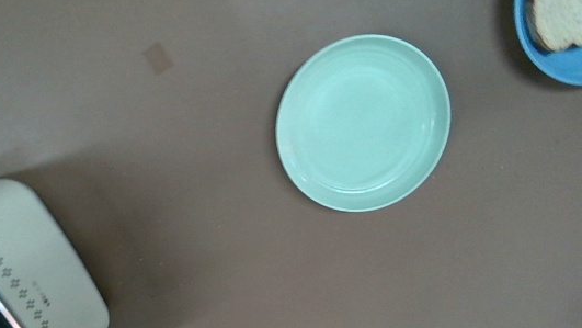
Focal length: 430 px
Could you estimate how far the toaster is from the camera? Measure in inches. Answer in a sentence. Its depth is about 15.8 in.
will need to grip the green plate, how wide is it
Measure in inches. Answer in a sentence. I'd say 7.9 in.
